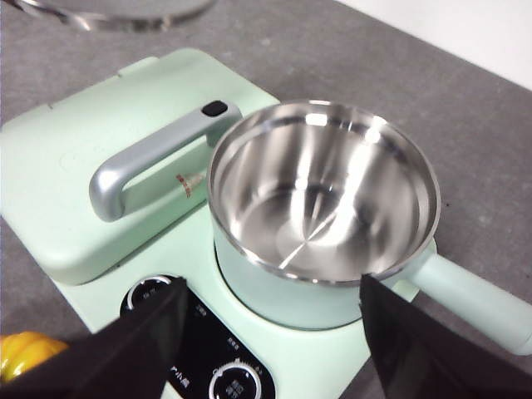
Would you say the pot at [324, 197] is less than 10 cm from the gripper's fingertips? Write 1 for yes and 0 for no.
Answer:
0
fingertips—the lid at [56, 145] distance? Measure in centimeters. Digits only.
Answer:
28.4
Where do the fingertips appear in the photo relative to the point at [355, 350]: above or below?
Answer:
above
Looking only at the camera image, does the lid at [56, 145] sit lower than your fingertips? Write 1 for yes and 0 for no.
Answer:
0
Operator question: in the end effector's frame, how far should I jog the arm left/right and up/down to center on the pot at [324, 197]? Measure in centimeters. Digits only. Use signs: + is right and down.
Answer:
(4.5, 4.4)
